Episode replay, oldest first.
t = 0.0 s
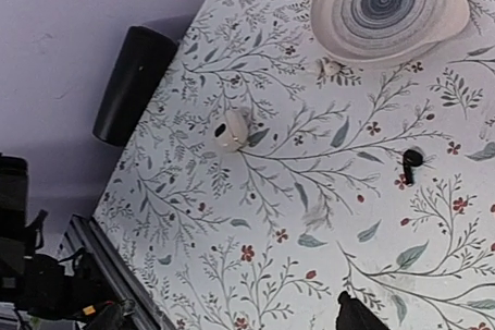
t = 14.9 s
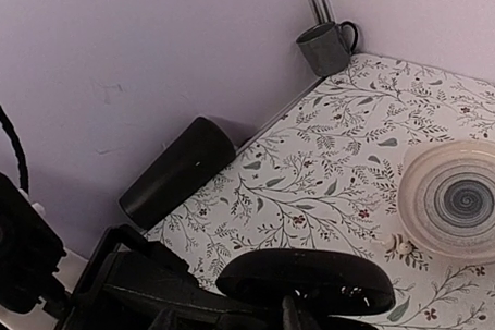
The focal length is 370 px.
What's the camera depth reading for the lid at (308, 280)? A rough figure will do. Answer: around 4 inches
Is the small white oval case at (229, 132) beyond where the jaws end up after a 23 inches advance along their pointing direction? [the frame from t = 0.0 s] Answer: no
